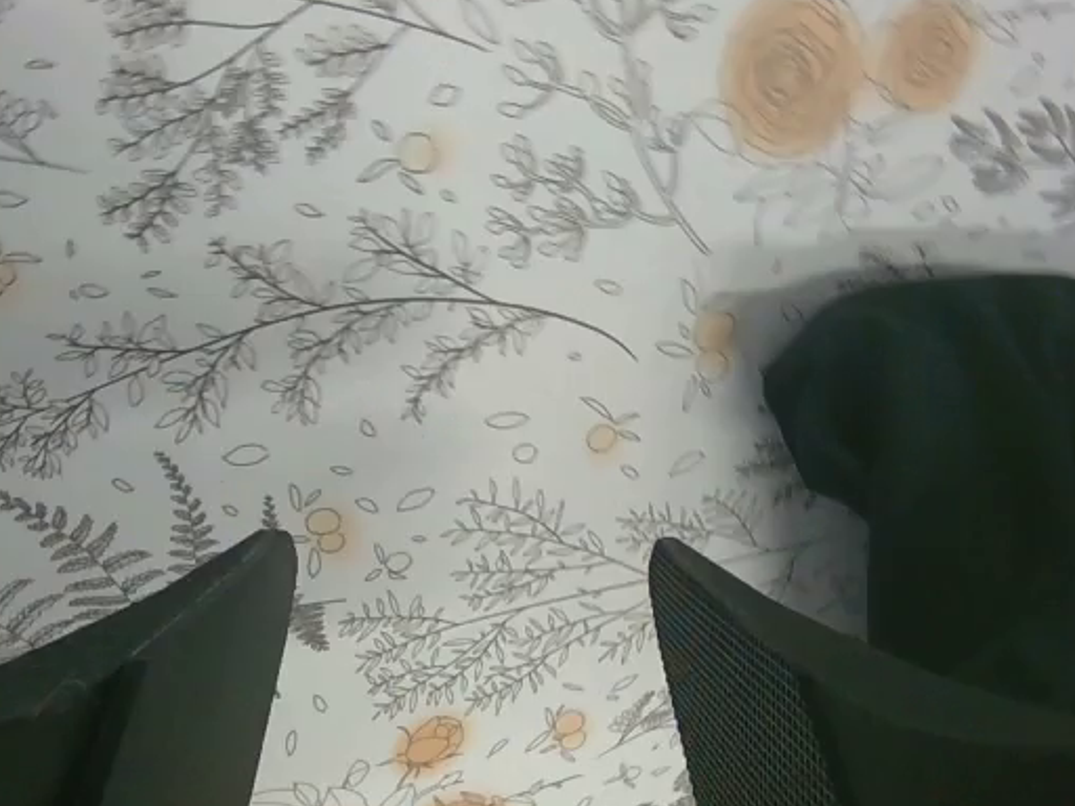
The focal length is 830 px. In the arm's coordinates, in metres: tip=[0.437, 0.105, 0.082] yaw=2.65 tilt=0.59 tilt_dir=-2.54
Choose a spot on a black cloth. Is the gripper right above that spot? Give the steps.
Black cloth: at (977, 414)
Going straight down, the gripper lands at: (391, 435)
Gap right in the picture ~ 0.149 m
Gap up in the picture ~ 0.004 m
Picture right, in the arm's axes = (cos(yaw), sin(yaw)) = (cos(2.65), sin(2.65)) = (-0.882, 0.472)
Picture up, in the arm's axes = (-sin(yaw), cos(yaw)) = (-0.472, -0.882)
Move = gap right * picture right + gap up * picture up = 0.149 * (-0.882, 0.472) + 0.004 * (-0.472, -0.882) = (-0.133, 0.067) m
Goal = tip + move = (0.437, 0.105) + (-0.133, 0.067) = (0.304, 0.172) m
Length of the move = sqrt((-0.133)**2 + 0.067**2) = 0.149 m
Lined up (within 0.02 m)? 0.149 >= 0.02, so no
